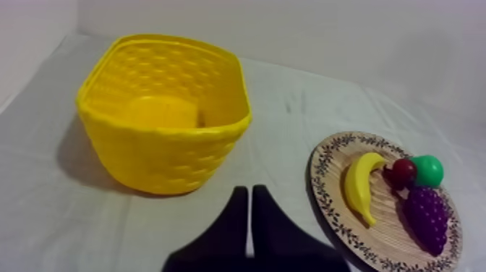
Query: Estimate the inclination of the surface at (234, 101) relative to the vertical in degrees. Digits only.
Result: 10
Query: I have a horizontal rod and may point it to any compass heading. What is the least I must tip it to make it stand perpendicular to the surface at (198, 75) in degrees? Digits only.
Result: 9
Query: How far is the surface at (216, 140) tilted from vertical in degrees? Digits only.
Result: 9
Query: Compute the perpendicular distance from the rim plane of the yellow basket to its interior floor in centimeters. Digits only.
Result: 11.2
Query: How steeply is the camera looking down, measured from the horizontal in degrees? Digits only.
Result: 38
